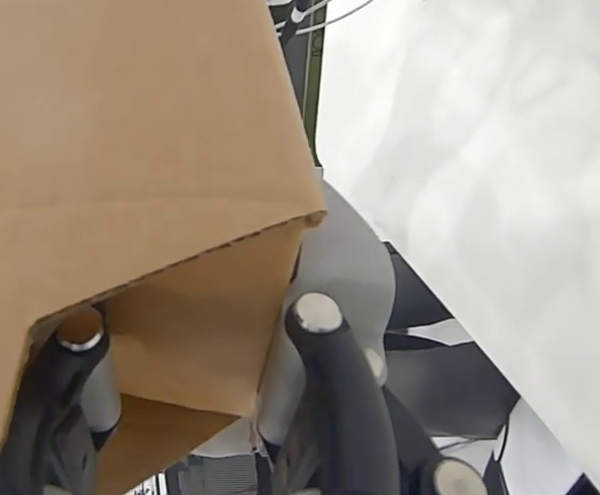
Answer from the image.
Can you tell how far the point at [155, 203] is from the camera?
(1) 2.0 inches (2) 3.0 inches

(2) 3.0 inches

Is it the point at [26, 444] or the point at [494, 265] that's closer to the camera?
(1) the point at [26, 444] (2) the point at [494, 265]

(1) the point at [26, 444]

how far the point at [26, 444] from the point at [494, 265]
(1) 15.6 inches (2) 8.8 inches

(1) 15.6 inches

